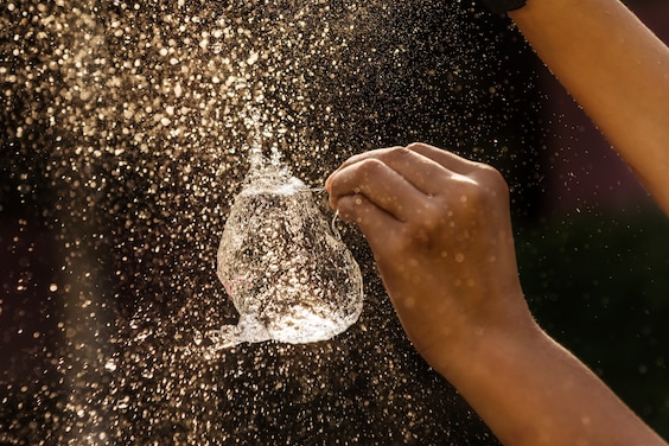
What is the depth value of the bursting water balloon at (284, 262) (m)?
0.607

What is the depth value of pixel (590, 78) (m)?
0.440

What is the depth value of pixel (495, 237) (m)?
0.388

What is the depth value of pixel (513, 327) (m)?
0.395

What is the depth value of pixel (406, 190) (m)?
0.382

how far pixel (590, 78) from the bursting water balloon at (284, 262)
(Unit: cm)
21.7

